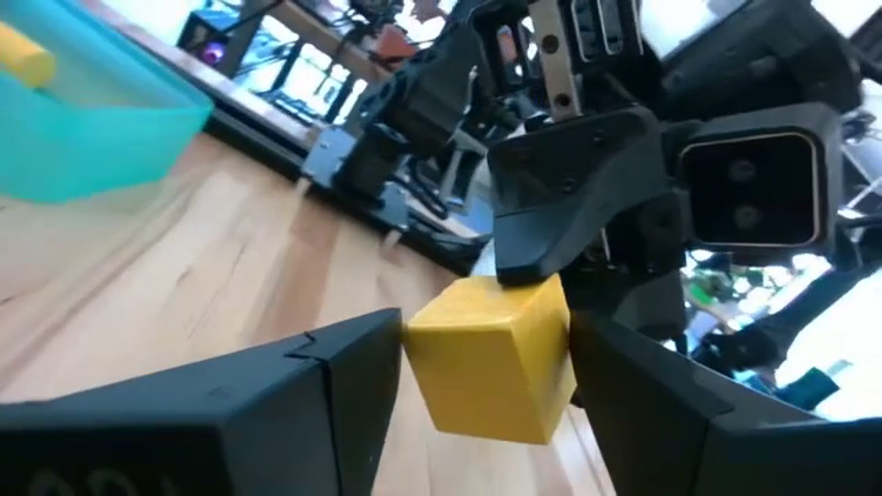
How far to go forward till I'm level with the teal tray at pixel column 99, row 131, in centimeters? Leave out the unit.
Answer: 14.8
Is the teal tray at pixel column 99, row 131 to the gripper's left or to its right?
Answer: left
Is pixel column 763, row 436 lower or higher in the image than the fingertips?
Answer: lower
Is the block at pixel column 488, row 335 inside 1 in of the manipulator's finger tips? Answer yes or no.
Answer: yes
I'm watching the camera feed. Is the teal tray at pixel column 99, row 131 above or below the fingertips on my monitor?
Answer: above
